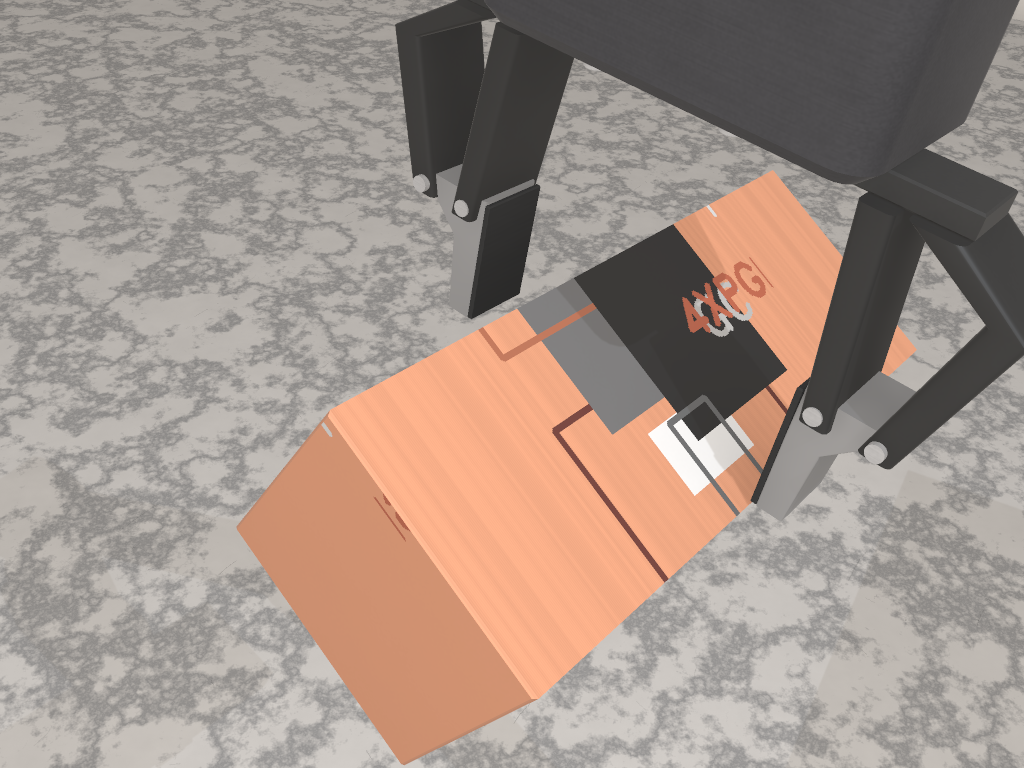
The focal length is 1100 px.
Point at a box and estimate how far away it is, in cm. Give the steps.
Location: (548, 468)
Edge pixels: (490, 323), (668, 577)
Apparent span = √((668 - 490)² + (577 - 323)²) = 310 px
Physical span ≈ 6.9 cm
Distance = focal length · physical span / apparent span = 1100 · 6.9 / 310 = 24.5 cm
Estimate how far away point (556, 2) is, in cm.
22.1
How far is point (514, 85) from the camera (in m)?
0.259
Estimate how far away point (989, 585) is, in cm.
132.6
